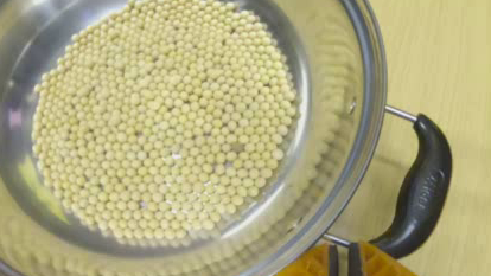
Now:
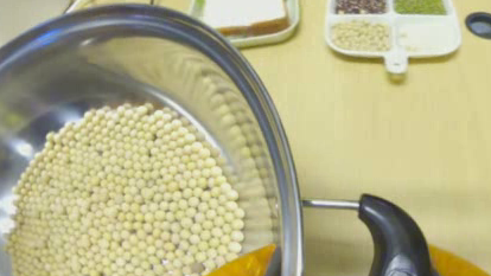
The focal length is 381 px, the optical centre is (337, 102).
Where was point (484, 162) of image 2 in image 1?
[424, 76]
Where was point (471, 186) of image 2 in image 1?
[397, 95]
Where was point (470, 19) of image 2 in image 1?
out of view
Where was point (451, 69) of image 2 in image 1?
out of view
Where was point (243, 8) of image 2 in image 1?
out of view
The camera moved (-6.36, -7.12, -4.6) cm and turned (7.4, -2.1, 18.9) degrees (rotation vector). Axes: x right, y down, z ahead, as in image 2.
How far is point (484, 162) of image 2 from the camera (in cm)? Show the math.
Match in image 1: (424, 76)
Lens distortion: too large to triangulate
Depth ≈ 33.0 cm
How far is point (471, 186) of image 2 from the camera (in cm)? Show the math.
Match in image 1: (397, 95)
Lens distortion: too large to triangulate
Depth ≈ 31.5 cm
